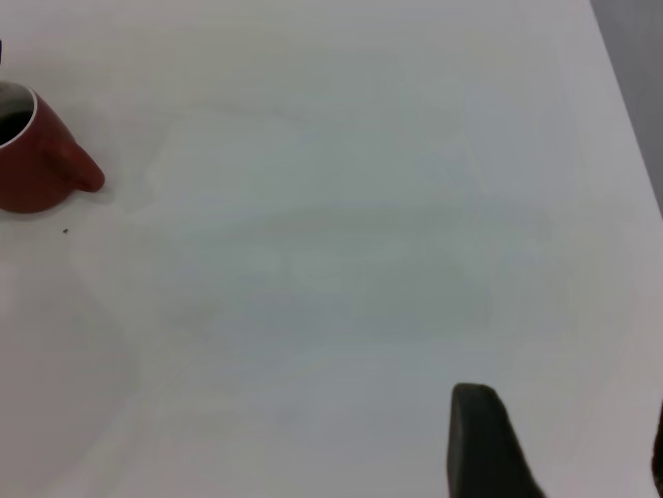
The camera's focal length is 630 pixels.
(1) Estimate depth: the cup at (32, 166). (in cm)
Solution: Looks like 49.9 cm.
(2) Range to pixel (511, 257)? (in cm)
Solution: 52.0 cm, roughly.
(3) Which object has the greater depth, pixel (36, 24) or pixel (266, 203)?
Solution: Pixel (36, 24) is the more distant one.
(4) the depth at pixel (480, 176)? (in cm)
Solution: About 55.8 cm from the camera.
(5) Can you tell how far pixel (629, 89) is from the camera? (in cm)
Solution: Around 62.5 cm.
